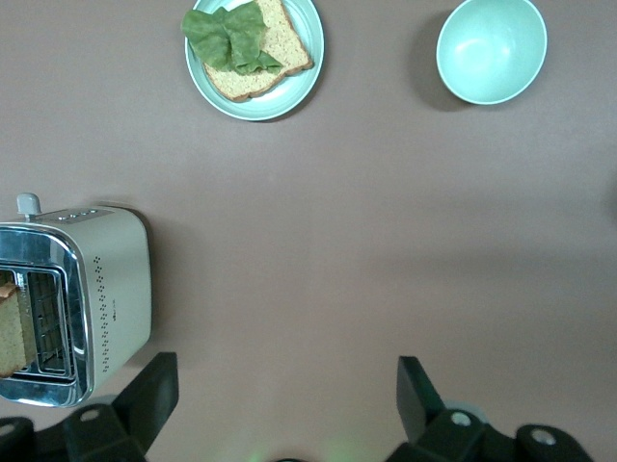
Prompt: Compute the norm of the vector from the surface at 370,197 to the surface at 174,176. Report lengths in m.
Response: 0.313 metres.

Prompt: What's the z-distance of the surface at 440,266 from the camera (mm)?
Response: 587 millimetres.

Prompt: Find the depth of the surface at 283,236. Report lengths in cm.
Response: 60.0 centimetres.

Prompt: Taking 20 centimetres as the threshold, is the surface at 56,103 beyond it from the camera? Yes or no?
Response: Yes.

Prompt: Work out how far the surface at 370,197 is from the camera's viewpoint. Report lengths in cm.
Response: 57.4 centimetres.

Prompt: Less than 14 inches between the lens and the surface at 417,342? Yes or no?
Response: No.

